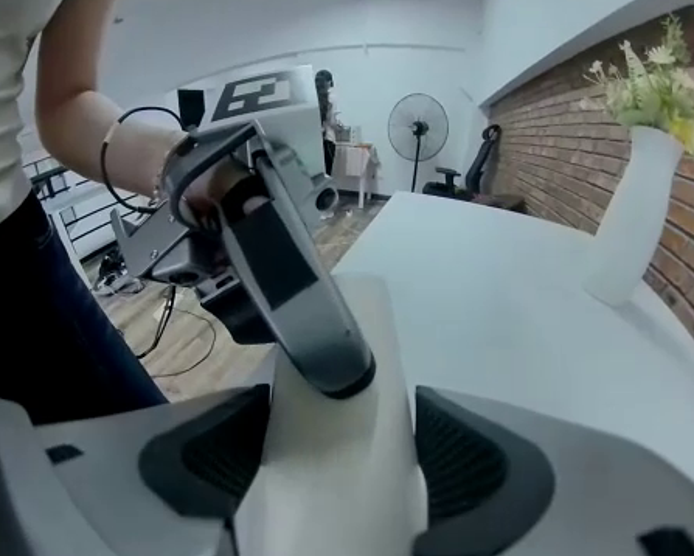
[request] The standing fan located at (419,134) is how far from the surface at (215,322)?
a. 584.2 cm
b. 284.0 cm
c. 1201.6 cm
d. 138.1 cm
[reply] b
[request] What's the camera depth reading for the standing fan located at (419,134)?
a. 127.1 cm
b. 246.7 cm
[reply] b
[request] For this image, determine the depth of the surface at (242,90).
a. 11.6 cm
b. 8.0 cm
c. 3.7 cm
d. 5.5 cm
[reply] a
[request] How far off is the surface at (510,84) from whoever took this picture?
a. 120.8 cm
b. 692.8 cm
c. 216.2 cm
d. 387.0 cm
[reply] a
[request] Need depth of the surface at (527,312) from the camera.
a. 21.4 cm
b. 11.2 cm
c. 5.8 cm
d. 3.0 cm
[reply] a
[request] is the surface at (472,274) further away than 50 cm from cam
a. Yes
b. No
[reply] b
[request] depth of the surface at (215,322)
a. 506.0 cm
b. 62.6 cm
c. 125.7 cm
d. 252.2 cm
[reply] c
